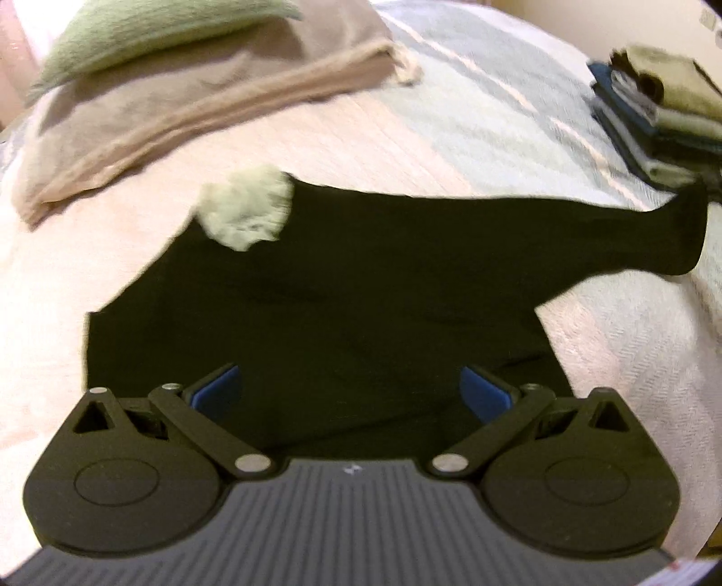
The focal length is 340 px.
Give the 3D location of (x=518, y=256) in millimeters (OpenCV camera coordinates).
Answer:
(145, -36, 290)

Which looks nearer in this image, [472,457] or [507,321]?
[472,457]

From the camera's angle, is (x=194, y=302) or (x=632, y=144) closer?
(x=194, y=302)

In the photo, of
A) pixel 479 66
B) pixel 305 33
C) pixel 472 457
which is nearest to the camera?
pixel 472 457

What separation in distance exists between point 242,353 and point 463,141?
36.0 centimetres

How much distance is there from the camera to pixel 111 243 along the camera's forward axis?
0.315m

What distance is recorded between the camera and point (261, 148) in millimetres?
384

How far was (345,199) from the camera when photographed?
0.318 meters

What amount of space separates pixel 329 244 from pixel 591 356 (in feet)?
0.848

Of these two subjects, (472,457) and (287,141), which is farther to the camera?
(287,141)

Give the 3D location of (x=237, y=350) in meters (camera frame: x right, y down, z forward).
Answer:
(-0.099, 0.044, 0.250)

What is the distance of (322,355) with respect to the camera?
0.816 feet

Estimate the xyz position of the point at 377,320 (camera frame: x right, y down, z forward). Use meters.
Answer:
(0.012, 0.020, 0.262)

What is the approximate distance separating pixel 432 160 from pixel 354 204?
12.6 cm

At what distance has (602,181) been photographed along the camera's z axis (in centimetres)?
36.9

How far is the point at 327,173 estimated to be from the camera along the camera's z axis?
0.356 metres

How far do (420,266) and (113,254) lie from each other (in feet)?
1.101

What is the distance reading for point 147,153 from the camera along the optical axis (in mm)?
373

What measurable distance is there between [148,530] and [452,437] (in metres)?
0.215

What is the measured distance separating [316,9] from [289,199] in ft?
1.140

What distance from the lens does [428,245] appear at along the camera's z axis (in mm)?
295

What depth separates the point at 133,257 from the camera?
30.3 cm

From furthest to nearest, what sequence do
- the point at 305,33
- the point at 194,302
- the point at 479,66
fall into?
the point at 479,66 > the point at 305,33 > the point at 194,302
